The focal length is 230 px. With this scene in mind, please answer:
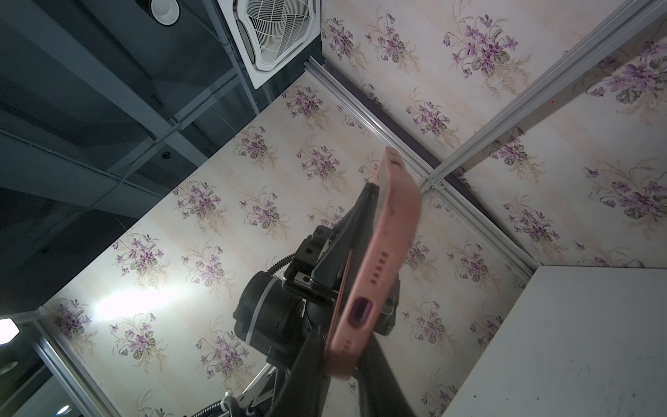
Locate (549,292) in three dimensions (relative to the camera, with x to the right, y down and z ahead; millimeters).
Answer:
(523, 201, 579)

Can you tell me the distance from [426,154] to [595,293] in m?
0.50

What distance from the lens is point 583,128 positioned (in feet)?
1.38

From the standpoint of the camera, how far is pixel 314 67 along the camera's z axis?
80.9 centimetres

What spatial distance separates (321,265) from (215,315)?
62.0 centimetres

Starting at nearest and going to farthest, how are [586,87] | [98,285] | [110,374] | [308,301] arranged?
[308,301] → [586,87] → [110,374] → [98,285]

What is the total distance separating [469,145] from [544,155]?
154 mm

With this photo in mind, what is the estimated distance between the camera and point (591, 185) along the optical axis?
0.47m

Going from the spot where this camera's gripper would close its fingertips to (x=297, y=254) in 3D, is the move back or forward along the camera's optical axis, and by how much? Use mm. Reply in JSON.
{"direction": "forward", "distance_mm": 130}

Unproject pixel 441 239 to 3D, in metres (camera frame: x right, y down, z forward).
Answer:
(0.327, 0.098, 0.739)

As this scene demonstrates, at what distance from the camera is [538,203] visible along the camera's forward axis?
0.58m

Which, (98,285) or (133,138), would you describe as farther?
(133,138)

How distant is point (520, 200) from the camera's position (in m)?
0.62

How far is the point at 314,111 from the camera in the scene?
31.56 inches

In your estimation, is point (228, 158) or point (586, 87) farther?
point (228, 158)

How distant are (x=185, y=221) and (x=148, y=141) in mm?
2157

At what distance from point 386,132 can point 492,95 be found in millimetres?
314

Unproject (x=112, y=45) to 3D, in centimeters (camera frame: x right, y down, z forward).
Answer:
(-192.2, -128.4, 198.9)

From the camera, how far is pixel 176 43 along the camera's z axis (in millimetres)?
2335

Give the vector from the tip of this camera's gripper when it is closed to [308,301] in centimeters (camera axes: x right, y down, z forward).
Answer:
(-2.8, 3.7, 13.5)

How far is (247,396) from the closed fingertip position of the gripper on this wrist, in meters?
0.26

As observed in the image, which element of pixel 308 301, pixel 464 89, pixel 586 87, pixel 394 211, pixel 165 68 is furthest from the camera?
pixel 165 68

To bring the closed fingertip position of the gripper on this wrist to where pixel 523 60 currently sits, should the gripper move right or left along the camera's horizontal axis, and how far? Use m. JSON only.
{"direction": "right", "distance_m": 0.337}

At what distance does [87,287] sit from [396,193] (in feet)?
3.08

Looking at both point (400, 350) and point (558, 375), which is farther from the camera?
point (400, 350)

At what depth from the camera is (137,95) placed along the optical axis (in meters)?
1.87

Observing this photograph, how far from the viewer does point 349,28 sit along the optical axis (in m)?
0.67
